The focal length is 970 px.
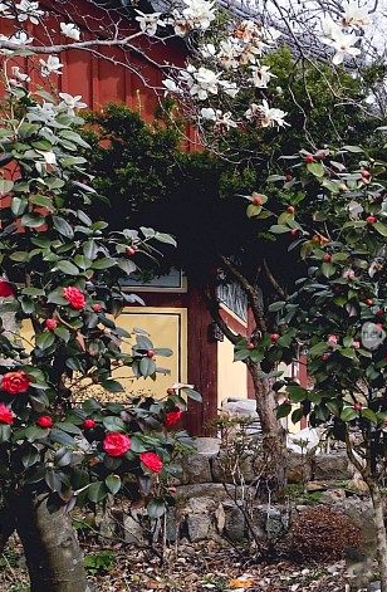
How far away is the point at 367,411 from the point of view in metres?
4.04

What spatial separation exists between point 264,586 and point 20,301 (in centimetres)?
364

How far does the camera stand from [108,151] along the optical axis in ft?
24.4

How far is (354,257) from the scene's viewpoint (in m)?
4.14

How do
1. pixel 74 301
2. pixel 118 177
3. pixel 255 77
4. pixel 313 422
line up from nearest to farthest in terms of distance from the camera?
pixel 74 301 → pixel 313 422 → pixel 255 77 → pixel 118 177

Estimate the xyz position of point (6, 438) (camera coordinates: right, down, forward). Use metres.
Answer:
(-0.60, 0.46, 3.13)

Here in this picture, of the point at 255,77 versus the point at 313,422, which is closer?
the point at 313,422

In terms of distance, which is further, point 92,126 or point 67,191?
point 92,126

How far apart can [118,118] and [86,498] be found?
4.51m

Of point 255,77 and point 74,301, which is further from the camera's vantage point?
point 255,77

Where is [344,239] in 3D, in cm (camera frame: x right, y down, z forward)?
(67, -25, 429)

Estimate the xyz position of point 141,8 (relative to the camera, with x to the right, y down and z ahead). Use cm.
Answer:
(-43, -238, 818)

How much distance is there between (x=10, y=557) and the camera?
6784mm

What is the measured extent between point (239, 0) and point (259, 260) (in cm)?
293

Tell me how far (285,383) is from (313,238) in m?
0.65

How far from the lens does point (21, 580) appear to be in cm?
655

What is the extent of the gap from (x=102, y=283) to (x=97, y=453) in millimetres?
776

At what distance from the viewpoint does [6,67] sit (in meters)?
8.11

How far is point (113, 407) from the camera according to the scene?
11.6ft

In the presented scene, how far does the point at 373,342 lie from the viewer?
13.2 ft

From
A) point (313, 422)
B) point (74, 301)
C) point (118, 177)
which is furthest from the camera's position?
point (118, 177)

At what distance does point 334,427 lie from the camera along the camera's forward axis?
4227mm

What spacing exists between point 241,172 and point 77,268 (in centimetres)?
385
